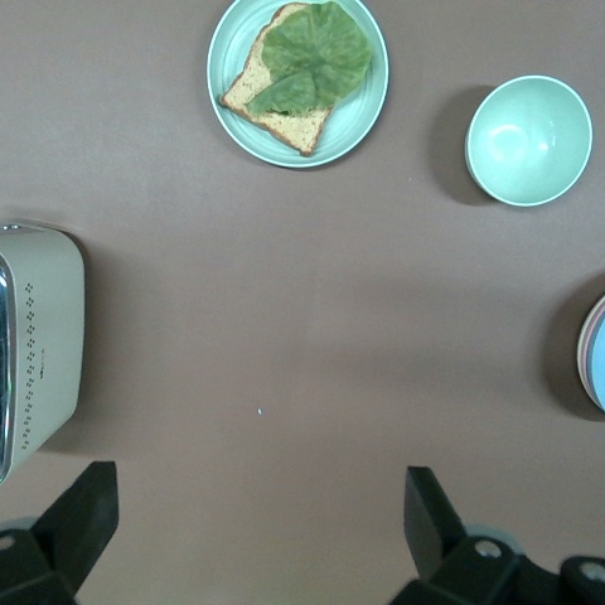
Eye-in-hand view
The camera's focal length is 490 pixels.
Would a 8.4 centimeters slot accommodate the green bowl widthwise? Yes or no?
no

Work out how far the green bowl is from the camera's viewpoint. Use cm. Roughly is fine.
Depth: 56 centimeters.

